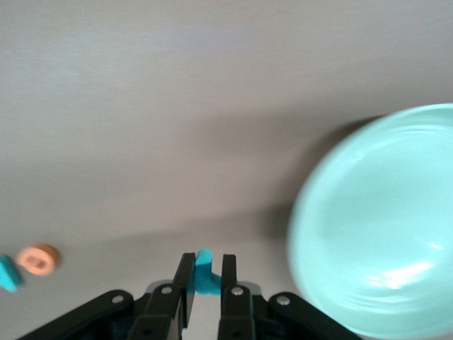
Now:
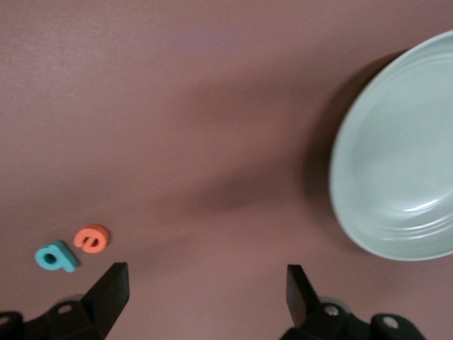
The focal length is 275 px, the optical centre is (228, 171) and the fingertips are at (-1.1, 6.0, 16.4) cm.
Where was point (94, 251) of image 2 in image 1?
[39, 274]
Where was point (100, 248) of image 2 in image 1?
[45, 272]
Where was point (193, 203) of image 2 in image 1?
[159, 244]
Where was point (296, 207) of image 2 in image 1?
[260, 261]
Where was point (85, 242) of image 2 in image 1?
[31, 262]
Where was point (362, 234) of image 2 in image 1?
[323, 297]
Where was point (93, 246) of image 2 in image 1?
[39, 268]
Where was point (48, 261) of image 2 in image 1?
out of view
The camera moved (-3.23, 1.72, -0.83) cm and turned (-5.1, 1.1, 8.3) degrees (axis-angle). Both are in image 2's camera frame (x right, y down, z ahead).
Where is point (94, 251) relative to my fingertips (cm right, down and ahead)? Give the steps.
In image 1: (39, 274)
Lens distortion: small
Without the rotation = (39, 274) rotated by (5.1, -1.1, -8.3) degrees = (52, 274)
Parallax in x = 52 - 94 = -42 px
Pixels from centre = 52 - 228 = -176 px
Depth = (focal length * move right - pixels from centre * move ahead) / parallax = (275 * (-3.23) - (-176) * (-0.83)) / (-42) = (-888.25 - 146.08) / (-42) = -1034.33 / (-42) = 24.6 cm
Right of the camera ~ -12.0 cm
Down from the camera ~ 7.3 cm
From the fingertips = (right, down, depth) - fingertips = (-12.0, 7.3, 24.6) - (-1.1, 6.0, 16.4) = (-10.9, 1.3, 8.2) cm
Between the fingers? no
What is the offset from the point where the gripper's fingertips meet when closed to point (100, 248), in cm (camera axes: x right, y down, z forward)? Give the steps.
In image 1: (45, 272)
Lens distortion: small
Without the rotation = (45, 272) rotated by (5.1, -1.1, -8.3) degrees = (58, 271)
Parallax in x = 58 - 100 = -42 px
Pixels from centre = 58 - 228 = -170 px
Depth = (focal length * move right - pixels from centre * move ahead) / parallax = (275 * (-3.23) - (-170) * (-0.83)) / (-42) = (-888.25 - 141.1) / (-42) = -1029.35 / (-42) = 24.5 cm
Right of the camera ~ -11.5 cm
Down from the camera ~ 7.0 cm
From the fingertips = (right, down, depth) - fingertips = (-11.5, 7.0, 24.5) - (-1.1, 6.0, 16.4) = (-10.4, 1.0, 8.1) cm
Between the fingers? no
